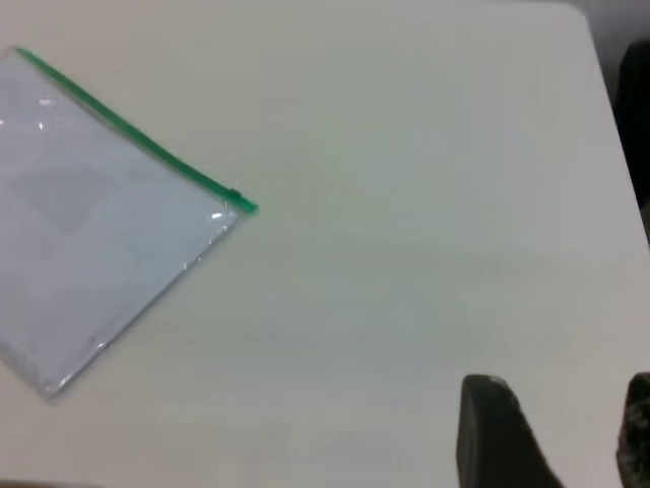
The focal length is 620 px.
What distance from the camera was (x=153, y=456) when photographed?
0.453 metres

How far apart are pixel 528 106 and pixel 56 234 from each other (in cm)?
47.4

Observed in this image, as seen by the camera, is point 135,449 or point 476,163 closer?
point 135,449

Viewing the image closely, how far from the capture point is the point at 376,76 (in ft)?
2.162

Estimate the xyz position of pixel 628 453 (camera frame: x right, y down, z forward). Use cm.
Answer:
(6.2, 4.1, 12.5)

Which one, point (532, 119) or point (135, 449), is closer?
point (135, 449)

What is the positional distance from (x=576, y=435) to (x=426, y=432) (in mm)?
112

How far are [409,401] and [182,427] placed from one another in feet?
0.569

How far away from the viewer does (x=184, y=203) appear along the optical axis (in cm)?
56.6

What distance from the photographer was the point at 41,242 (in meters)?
0.543

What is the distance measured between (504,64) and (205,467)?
1.660 ft

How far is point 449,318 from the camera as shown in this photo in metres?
0.514

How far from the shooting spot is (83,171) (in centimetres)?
58.5

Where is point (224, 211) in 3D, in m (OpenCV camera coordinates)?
(-0.086, -0.034, 0.562)

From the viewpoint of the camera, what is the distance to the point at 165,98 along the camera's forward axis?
0.637 m

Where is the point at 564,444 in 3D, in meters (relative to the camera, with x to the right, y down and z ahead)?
(0.181, 0.145, 0.462)

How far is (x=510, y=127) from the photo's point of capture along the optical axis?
62.3 cm

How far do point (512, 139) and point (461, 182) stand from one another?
0.078 metres

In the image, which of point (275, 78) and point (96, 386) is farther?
point (275, 78)

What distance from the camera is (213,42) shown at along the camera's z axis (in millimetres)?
683

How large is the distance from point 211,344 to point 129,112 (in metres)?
0.270
